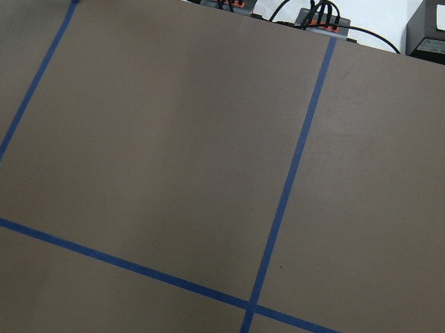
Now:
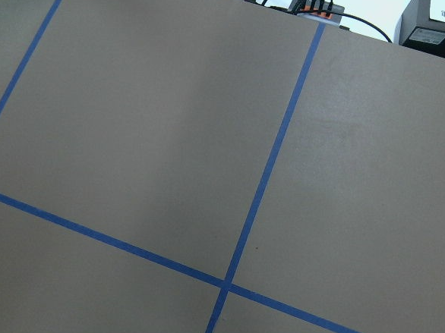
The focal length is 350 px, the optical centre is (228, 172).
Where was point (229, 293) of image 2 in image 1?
[255, 314]
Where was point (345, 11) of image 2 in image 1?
[351, 24]
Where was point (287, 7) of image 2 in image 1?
[293, 21]
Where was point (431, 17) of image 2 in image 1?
[438, 27]
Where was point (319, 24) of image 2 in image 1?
[330, 39]
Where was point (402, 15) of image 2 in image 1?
[407, 26]
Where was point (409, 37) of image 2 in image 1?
[417, 47]
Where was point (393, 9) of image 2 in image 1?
[398, 20]
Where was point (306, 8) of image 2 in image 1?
[313, 22]
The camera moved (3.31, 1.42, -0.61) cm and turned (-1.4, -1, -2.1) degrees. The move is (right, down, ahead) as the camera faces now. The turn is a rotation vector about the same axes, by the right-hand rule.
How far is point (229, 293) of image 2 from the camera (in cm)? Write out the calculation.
Same point in image 1: (255, 314)
Lens distortion: small
Without the rotation = (255, 314) rotated by (1.4, 1, 2.1) degrees = (256, 305)
Disparity in x = 256 - 229 = 27 px
Pixels from centre = 256 - 228 = 28 px
Depth = (focal length * move right - pixels from centre * move ahead) / disparity = (350 * 3.31 - 28 * (-0.61)) / 27 = (1158.5 - (-17.08)) / 27 = 1175.58 / 27 = 43.5 cm
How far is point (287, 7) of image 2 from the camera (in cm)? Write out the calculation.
Same point in image 1: (293, 21)
Lens distortion: small
Without the rotation = (293, 21) rotated by (1.4, 1, 2.1) degrees = (306, 13)
Disparity in x = 306 - 287 = 19 px
Pixels from centre = 306 - 228 = 78 px
Depth = (focal length * move right - pixels from centre * move ahead) / disparity = (350 * 3.31 - 78 * (-0.61)) / 19 = (1158.5 - (-47.58)) / 19 = 1206.08 / 19 = 63.5 cm
